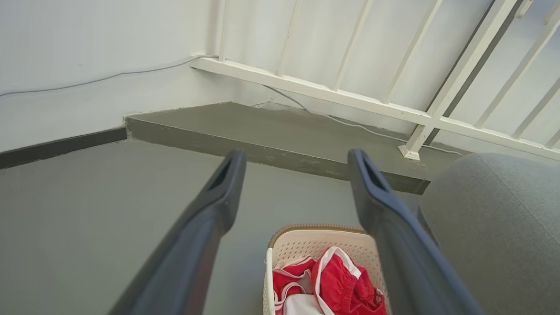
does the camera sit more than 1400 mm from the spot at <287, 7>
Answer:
Nope
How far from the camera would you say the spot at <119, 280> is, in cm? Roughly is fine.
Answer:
51 cm
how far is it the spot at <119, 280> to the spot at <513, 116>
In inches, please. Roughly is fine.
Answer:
55 in
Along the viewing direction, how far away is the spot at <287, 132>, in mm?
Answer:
934 mm
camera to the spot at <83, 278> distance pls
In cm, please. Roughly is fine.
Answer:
50 cm
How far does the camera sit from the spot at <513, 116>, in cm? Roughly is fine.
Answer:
97 cm
